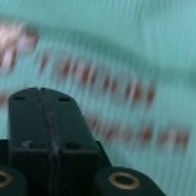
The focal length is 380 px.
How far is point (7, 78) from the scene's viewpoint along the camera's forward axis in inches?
5.45

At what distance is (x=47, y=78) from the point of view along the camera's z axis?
0.141 metres

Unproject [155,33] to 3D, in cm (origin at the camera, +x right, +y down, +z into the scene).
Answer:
(2.1, -2.5, 15.6)

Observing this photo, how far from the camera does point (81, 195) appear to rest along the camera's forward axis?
0.074m

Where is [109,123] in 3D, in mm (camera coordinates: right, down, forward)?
(3, 9, 135)

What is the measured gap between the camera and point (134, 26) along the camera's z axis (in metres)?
0.156

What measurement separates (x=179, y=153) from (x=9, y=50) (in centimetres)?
7.1

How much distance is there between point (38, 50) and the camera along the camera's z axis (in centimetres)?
14.5

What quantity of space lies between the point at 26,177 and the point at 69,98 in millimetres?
29

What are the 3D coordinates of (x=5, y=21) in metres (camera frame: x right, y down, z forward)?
(-0.037, -0.031, 0.148)

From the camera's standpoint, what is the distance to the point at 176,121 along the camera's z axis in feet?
0.464

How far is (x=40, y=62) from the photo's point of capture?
143 millimetres

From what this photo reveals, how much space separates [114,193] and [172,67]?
3.61 inches

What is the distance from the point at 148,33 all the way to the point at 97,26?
2.0 cm

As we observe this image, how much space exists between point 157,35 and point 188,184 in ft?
0.189

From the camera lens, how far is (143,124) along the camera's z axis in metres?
0.139

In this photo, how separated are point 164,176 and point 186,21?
0.064m

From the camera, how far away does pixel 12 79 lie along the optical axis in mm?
139
